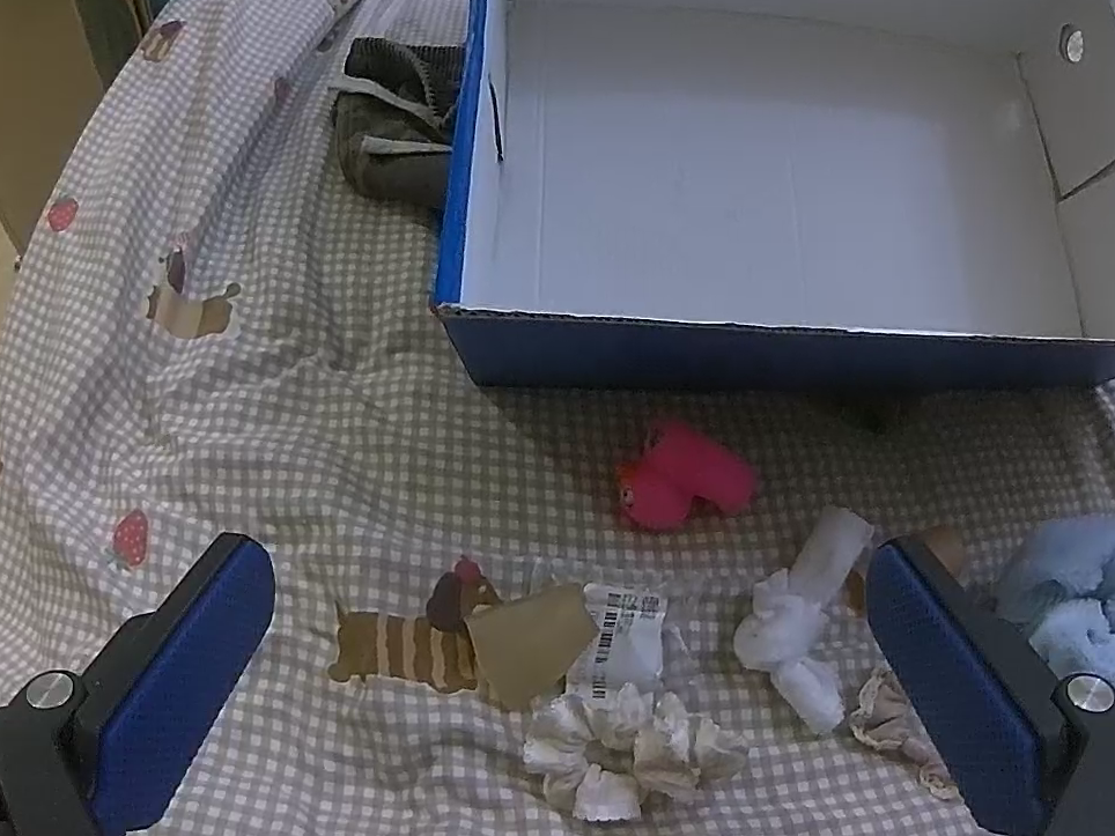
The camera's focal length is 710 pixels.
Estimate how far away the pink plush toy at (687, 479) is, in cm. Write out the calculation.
Physical size ≈ 3.9 cm
Endpoints: (660, 530), (709, 440)
Size in pixels = √((709 − 660)² + (530 − 440)²) = 102 px
Distance from the camera = focal length × physical size ÷ size in pixels = 710 × 3.9 ÷ 102 = 27.1 cm
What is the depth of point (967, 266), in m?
0.329
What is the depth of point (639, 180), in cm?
33.8
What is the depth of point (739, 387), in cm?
29.1
